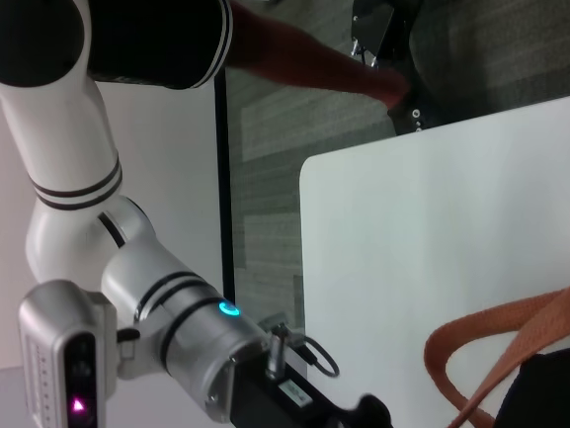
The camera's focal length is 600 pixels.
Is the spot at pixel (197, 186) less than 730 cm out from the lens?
yep

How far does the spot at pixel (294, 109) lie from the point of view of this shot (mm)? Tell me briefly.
The spot at pixel (294, 109) appears at a camera distance of 2372 mm.

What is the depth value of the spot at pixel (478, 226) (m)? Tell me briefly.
Measured from the camera, the spot at pixel (478, 226) is 0.452 m away.

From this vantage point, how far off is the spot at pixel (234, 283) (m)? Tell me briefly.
The camera sees the spot at pixel (234, 283) at a depth of 3.005 m.

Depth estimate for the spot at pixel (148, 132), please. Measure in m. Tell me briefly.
From the viewpoint of this photo, the spot at pixel (148, 132) is 2.793 m away.

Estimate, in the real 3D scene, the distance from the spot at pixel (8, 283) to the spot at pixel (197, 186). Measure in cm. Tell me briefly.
Between the spot at pixel (8, 283) and the spot at pixel (197, 186), the distance is 94.3 cm.

